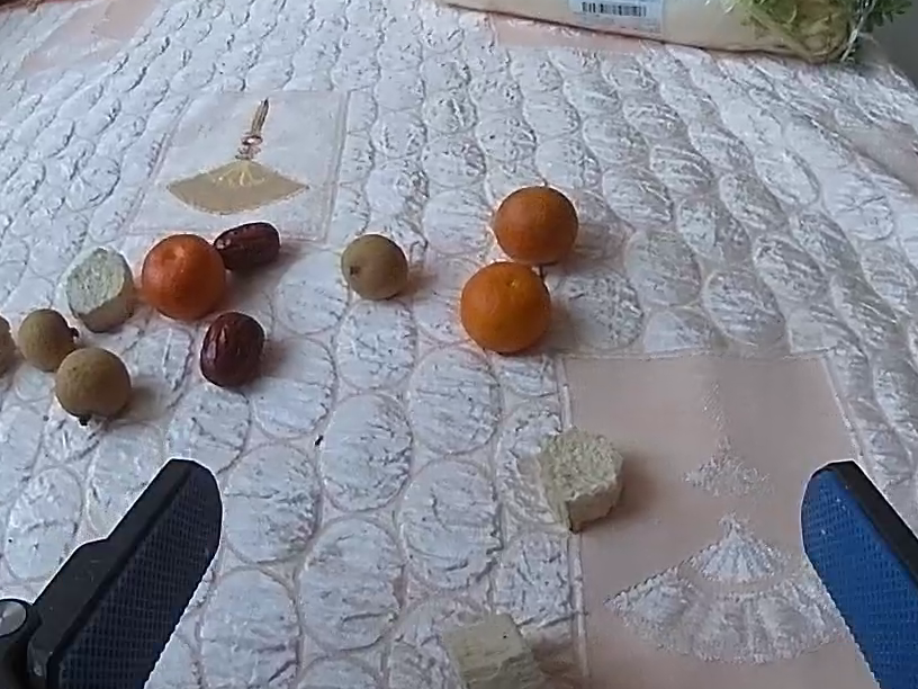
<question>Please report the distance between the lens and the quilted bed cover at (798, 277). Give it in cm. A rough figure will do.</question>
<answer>27 cm</answer>
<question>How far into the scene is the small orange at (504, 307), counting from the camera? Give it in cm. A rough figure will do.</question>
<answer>24 cm</answer>
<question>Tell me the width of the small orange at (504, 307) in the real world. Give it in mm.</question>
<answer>31 mm</answer>
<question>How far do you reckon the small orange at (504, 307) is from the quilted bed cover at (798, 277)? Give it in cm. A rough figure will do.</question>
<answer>13 cm</answer>
